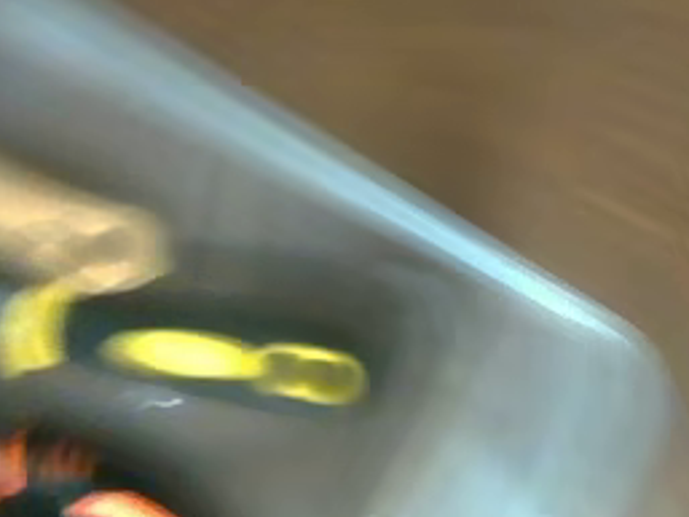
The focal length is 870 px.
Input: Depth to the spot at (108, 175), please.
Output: 27.7 centimeters
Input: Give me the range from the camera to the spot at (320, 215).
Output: 28.0 centimeters
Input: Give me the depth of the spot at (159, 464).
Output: 28.8 centimeters
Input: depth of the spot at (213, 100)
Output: 27.5 centimeters
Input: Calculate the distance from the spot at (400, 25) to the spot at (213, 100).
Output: 6.3 centimeters
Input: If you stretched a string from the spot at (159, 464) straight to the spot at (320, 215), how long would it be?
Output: 9.3 centimeters
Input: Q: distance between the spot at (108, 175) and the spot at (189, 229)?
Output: 2.8 centimeters
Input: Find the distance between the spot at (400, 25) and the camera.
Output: 27.4 centimeters
